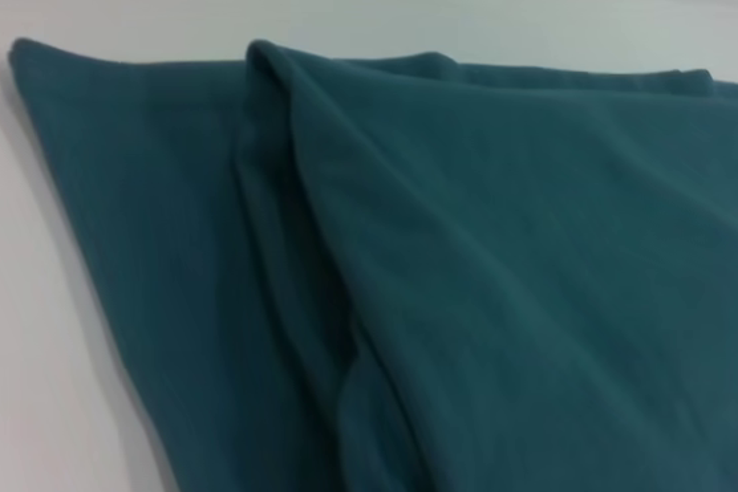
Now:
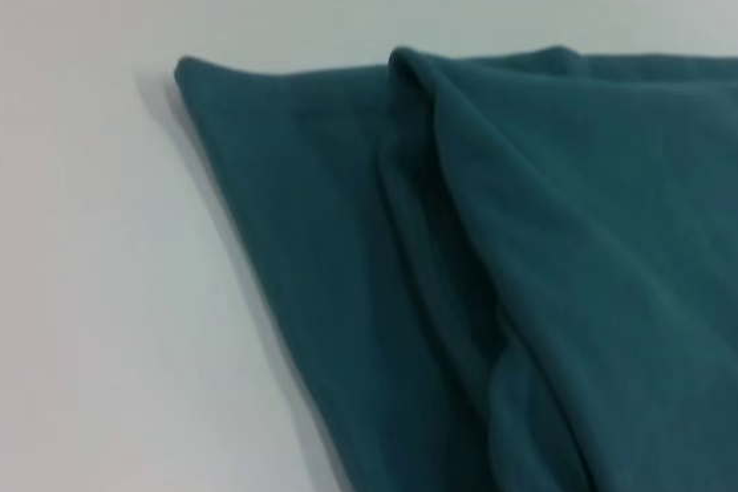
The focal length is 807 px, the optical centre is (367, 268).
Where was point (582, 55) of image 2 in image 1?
[457, 63]
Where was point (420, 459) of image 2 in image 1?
[260, 476]
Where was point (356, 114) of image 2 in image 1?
[214, 109]
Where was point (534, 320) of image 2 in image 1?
[384, 323]
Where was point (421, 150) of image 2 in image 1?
[280, 147]
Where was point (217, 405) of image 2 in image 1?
[28, 419]
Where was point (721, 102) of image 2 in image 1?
[591, 113]
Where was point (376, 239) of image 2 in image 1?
[228, 240]
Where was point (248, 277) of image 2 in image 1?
[79, 278]
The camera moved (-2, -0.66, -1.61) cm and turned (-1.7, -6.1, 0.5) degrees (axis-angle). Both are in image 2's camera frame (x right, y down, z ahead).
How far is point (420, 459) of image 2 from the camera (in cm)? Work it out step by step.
Match in image 1: (260, 476)
Lens distortion: small
Corrected for the turn = (260, 476) rotated by (1.7, 6.1, -0.5) degrees = (349, 450)
Parallax in x = 349 - 420 = -71 px
Pixels from centre = 349 - 367 = -18 px
Depth = (focal length * move right - pixels from centre * move ahead) / parallax = (807 * (-2) - (-18) * (-1.61)) / (-71) = (-1614 - 28.98) / (-71) = -1642.98 / (-71) = 23.1 cm
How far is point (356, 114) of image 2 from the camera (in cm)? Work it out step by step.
Match in image 1: (214, 109)
Lens distortion: small
Corrected for the turn = (214, 109) rotated by (1.7, 6.1, -0.5) degrees = (299, 87)
Parallax in x = 299 - 356 = -57 px
Pixels from centre = 299 - 367 = -68 px
Depth = (focal length * move right - pixels from centre * move ahead) / parallax = (807 * (-2) - (-68) * (-1.61)) / (-57) = (-1614 - 109.48) / (-57) = -1723.48 / (-57) = 30.2 cm
